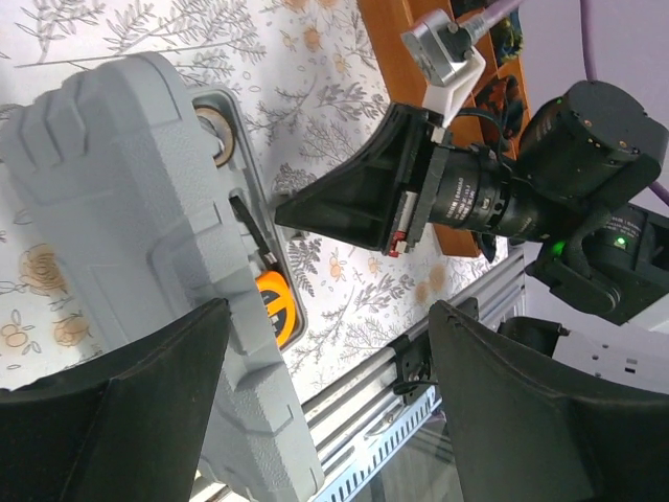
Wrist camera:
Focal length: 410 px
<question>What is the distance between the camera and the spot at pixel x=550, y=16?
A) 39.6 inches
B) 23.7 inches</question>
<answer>B)</answer>
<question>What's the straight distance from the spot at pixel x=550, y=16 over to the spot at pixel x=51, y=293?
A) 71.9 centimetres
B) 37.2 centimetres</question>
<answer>A)</answer>
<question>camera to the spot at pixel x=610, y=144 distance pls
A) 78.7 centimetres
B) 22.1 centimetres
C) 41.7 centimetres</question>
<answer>B)</answer>
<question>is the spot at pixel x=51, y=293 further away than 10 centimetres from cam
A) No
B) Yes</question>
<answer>B)</answer>
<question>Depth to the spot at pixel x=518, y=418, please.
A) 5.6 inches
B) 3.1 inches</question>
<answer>B)</answer>
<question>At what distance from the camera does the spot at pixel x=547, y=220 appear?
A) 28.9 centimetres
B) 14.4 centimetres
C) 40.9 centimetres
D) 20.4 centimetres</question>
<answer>A)</answer>
